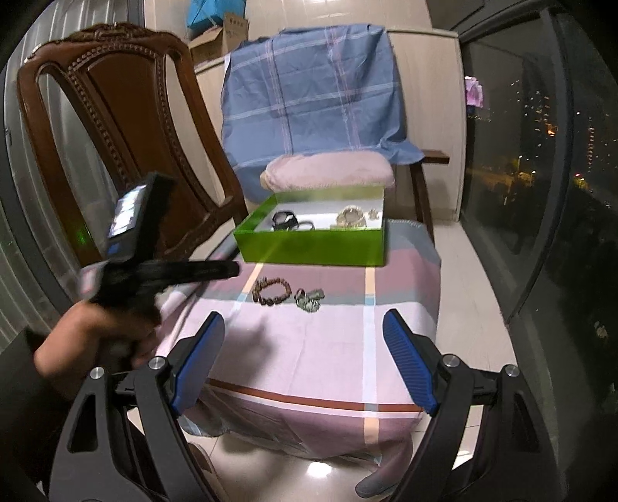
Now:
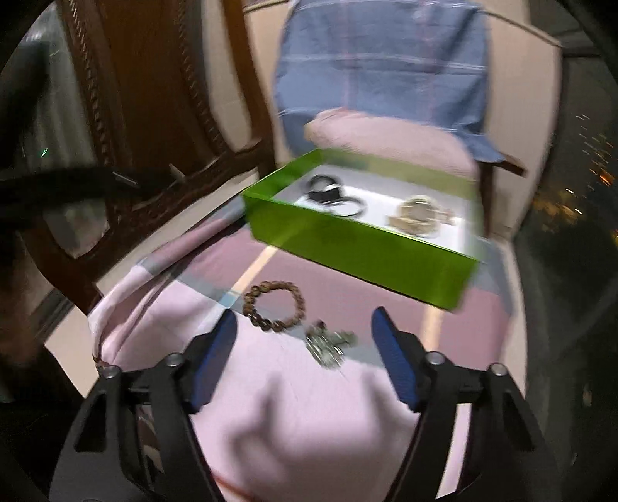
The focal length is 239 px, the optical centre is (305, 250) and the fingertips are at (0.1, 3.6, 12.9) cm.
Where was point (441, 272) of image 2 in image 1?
[370, 246]
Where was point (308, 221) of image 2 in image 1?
[279, 241]
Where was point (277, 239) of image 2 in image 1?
[262, 257]
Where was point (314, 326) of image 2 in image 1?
[298, 293]
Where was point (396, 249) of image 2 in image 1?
[339, 242]
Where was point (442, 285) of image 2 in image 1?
[372, 253]
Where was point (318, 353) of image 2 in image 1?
[304, 306]
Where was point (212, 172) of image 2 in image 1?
[208, 223]
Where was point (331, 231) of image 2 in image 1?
[296, 243]
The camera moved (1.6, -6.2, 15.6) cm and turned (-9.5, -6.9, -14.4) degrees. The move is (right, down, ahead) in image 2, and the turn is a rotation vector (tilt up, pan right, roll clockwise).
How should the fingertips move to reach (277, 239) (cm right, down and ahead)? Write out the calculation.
In image 1: (262, 257)
Lens distortion: small
Without the rotation = (262, 257) rotated by (9.5, 6.9, 14.4) degrees = (295, 210)
Disparity in y = 210 − 239 = -29 px
Pixels from centre = 210 − 250 = -40 px
Depth = (focal length × move down − pixels from centre × move ahead) ÷ disparity = (239 × (-6.2) − (-40) × 15.6) ÷ (-29) = (-1481.8 − (-624)) ÷ (-29) = -857.8 ÷ (-29) = 29.6 cm
Right of the camera = (x − centre x) × depth ÷ focal length = (277 − 305) × 29.6 ÷ 239 = -3.5 cm
Down from the camera = (y − centre y) × depth ÷ focal length = (239 − 250) × 29.6 ÷ 239 = -1.4 cm
Offset = (right, down, depth) − fingertips = (-3.5, -1.4, 29.6) − (0.1, 3.6, 12.9) = (-3.6, -5.0, 16.7) cm
If I closed now, would that point be between the fingertips? no
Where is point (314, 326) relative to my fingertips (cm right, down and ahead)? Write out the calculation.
In image 1: (298, 293)
Lens distortion: small
Without the rotation = (298, 293) rotated by (9.5, 6.9, 14.4) degrees = (321, 254)
Disparity in y = 254 − 326 = -72 px
Pixels from centre = 254 − 250 = 4 px
Depth = (focal length × move down − pixels from centre × move ahead) ÷ disparity = (239 × (-6.2) − 4 × 15.6) ÷ (-72) = (-1481.8 − 62.4) ÷ (-72) = -1544.2 ÷ (-72) = 21.4 cm
Right of the camera ≈ 0.8 cm
Down from the camera ≈ 7.1 cm
Offset = (right, down, depth) − fingertips = (0.8, 7.1, 21.4) − (0.1, 3.6, 12.9) = (0.7, 3.5, 8.5) cm
If I closed now, would that point be between the fingertips? no
